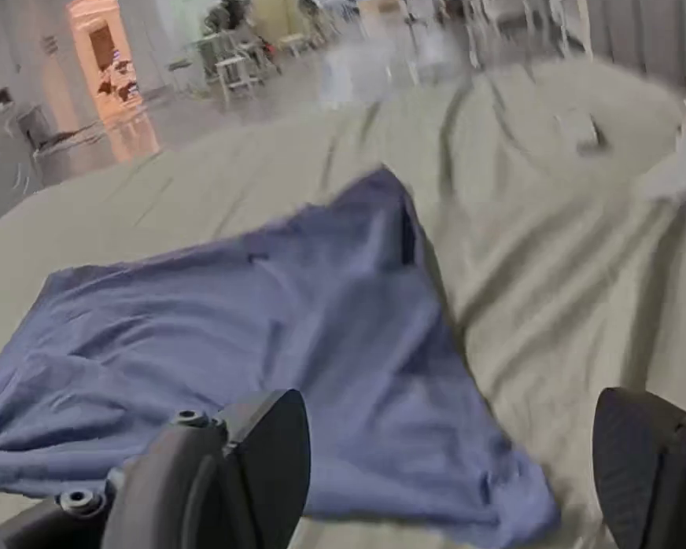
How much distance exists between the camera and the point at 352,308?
39.4cm

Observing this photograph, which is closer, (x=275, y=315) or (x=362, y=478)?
(x=362, y=478)

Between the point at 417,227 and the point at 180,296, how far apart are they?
29.9 cm

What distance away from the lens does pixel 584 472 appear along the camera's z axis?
0.238 meters

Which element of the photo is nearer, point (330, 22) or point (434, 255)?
point (434, 255)

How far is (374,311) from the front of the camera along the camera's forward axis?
1.279 ft

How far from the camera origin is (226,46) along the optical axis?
19.512 ft

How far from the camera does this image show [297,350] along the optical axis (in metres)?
0.384

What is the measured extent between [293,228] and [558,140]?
1.414 feet

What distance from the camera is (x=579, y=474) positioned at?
239 millimetres

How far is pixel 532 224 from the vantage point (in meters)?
0.468

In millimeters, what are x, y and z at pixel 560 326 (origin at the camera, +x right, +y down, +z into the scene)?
(178, 48, 342)

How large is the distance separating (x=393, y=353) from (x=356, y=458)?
0.308 ft

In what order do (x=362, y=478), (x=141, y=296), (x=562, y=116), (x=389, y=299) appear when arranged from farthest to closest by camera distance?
(x=562, y=116), (x=141, y=296), (x=389, y=299), (x=362, y=478)

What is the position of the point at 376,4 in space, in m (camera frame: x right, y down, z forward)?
(0.357, -4.196, 6.134)

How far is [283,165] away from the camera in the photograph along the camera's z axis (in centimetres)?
86.8

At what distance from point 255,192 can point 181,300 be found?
0.311 m

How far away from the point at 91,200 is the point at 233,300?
0.852 meters

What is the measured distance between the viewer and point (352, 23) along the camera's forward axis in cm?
626.8

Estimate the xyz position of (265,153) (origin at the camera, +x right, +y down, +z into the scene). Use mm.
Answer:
(-180, -262, 975)

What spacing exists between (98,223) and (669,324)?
102.7cm

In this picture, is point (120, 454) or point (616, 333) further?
point (120, 454)

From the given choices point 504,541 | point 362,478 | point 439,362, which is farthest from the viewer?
point 439,362
